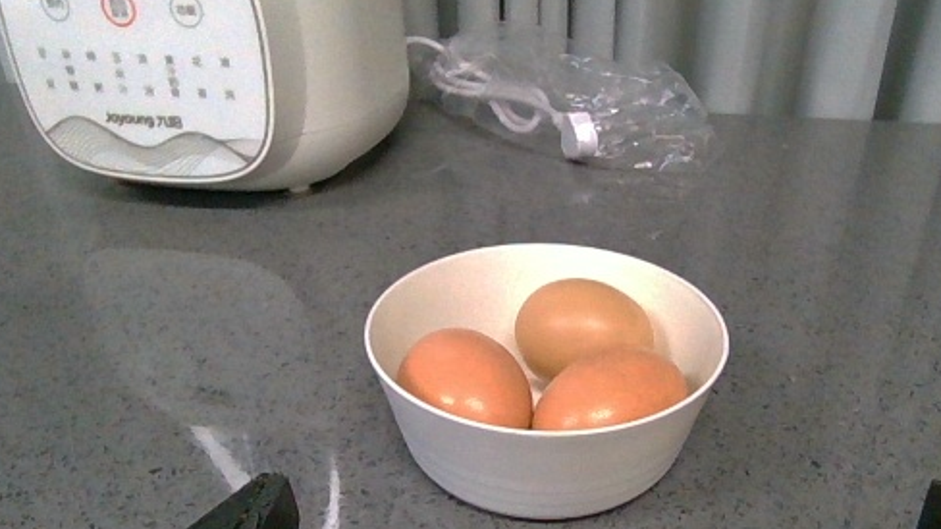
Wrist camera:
Prompt: How far do I need to slide sideways to line up with the white bowl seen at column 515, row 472? In inches, please.
Response: Left 0.5 in.

Prompt: Is the closest approach of the TCP's axis to the top egg seen at column 575, row 317 within 2 in? (Y/N)
Response: N.

Prompt: How much does the wrist need to advance for the fingertips to be even with the top egg seen at column 575, row 317? In inches, please.
Response: 6.3 in.

